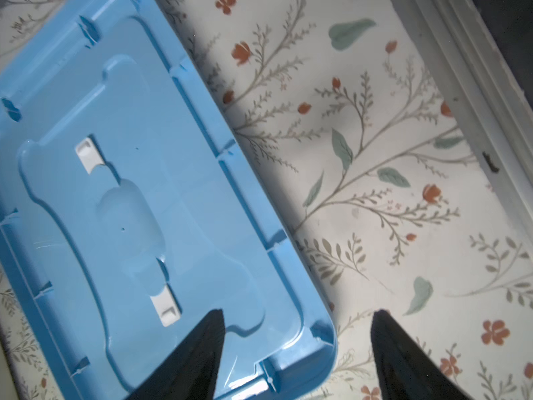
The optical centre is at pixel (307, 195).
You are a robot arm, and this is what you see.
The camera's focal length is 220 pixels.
### Taking the point where the gripper's fingers meet when closed as the origin, give the x, y, z location of the blue lid in cm along the camera axes, x right, y up, z backward.
(-13.4, 2.0, -9.5)

### Could you estimate how far the white side latch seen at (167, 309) is from the gripper's fingertips in each direction? Please give signed x, y, z in cm, where the axes are x right, y up, z backward.
(-10.8, -3.9, -9.3)

